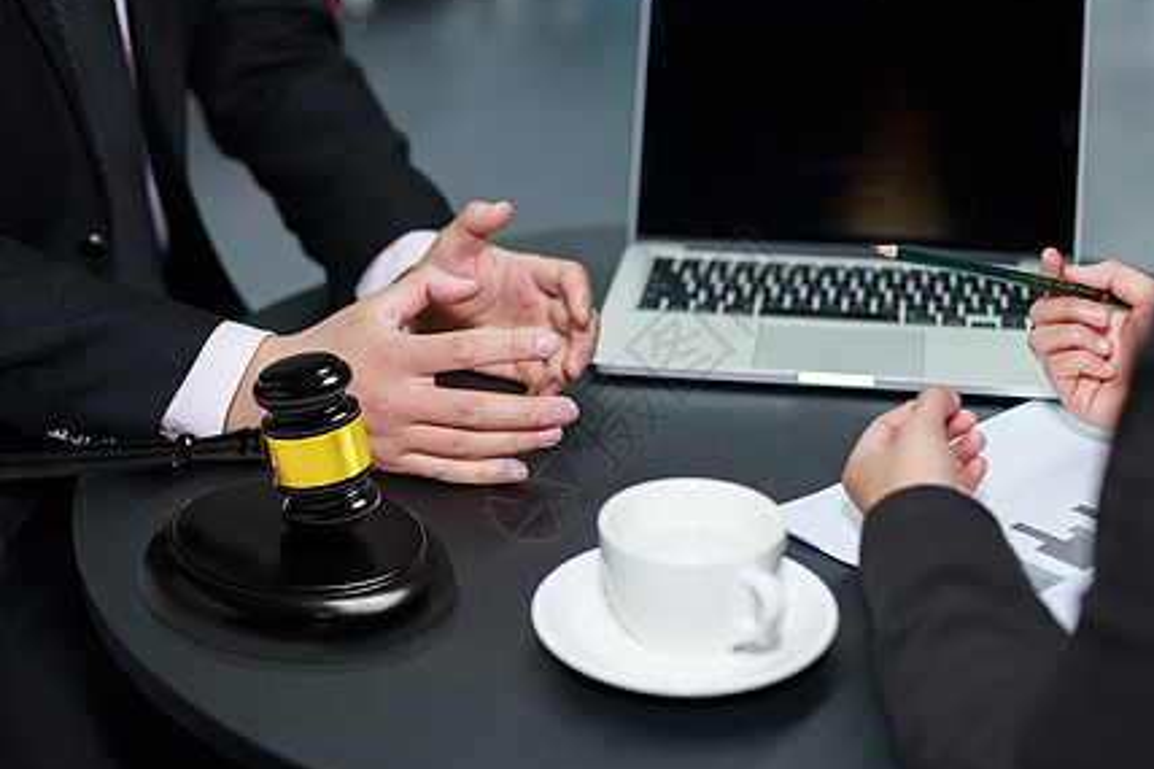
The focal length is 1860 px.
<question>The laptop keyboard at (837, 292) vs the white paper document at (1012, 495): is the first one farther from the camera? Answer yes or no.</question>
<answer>Yes</answer>
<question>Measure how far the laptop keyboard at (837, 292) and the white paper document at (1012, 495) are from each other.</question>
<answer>The distance is about 317 millimetres.</answer>
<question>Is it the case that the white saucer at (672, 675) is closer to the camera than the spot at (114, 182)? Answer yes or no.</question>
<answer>Yes</answer>
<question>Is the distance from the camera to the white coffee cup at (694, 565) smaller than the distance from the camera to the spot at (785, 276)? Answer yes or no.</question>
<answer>Yes</answer>
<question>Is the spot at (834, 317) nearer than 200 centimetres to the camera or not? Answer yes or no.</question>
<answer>Yes</answer>
